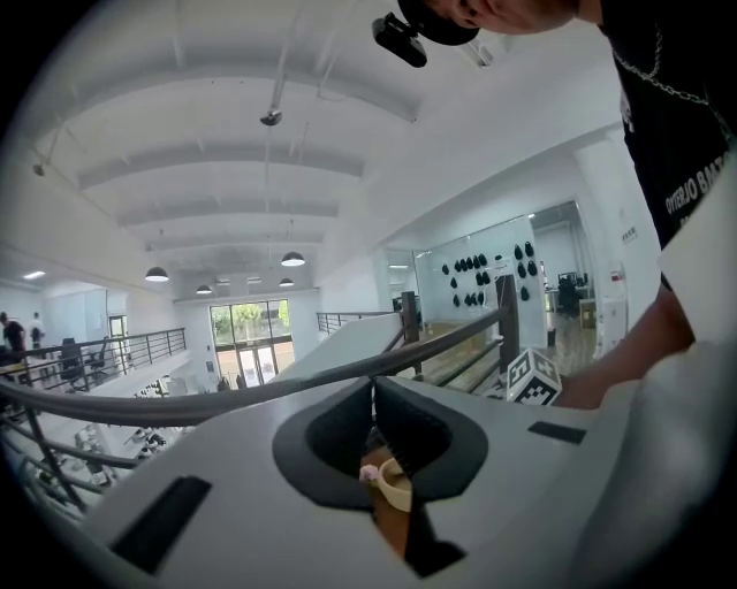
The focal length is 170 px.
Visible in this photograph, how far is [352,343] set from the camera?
195.3 cm

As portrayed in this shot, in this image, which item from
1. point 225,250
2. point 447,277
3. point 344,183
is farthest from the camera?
point 225,250

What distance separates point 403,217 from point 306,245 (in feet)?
13.21

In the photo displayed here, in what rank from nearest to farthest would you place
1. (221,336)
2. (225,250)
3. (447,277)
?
1. (447,277)
2. (225,250)
3. (221,336)

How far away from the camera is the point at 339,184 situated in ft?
10.67

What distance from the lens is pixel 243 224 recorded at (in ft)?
12.03

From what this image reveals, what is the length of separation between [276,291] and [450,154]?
6.56 m

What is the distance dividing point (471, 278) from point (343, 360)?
118.65 inches

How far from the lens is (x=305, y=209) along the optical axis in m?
3.79

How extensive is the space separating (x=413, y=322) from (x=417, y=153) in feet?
7.49

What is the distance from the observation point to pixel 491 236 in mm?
2858

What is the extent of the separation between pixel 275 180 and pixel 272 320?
542.9cm

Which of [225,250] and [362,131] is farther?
[225,250]

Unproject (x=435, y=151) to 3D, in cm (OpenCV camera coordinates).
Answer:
(75.9, -163.9, 160.1)

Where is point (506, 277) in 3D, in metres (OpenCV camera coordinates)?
(1.144, -0.131, 1.242)

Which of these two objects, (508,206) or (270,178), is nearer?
(508,206)

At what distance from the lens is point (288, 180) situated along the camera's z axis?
2.79 meters

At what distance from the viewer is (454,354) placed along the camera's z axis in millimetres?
3053

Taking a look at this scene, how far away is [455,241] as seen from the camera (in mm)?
3534

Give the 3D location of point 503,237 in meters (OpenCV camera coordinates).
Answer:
(2.462, -1.029, 2.658)

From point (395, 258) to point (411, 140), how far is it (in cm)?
298.6

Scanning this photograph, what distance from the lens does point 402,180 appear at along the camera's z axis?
2.13m

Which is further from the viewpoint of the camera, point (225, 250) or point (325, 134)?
point (225, 250)
